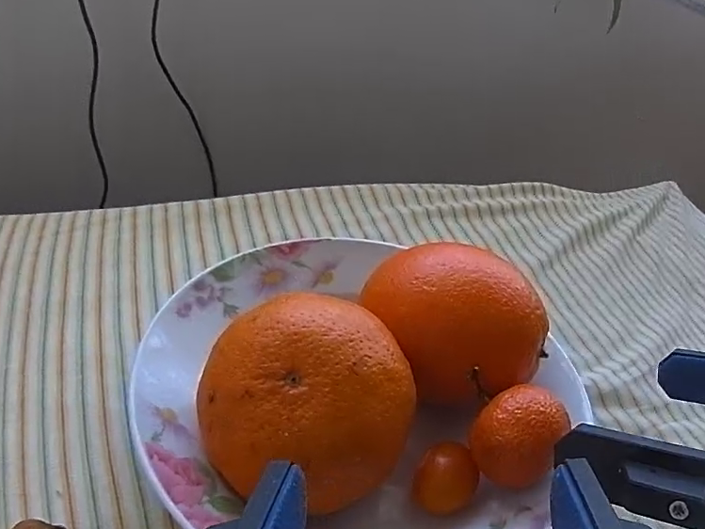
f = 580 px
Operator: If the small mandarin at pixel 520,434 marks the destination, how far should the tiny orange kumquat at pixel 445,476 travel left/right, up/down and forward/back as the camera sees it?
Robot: Right: 2.5 centimetres; up: 1.7 centimetres; back: 1.0 centimetres
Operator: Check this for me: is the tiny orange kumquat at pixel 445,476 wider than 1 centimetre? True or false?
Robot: True
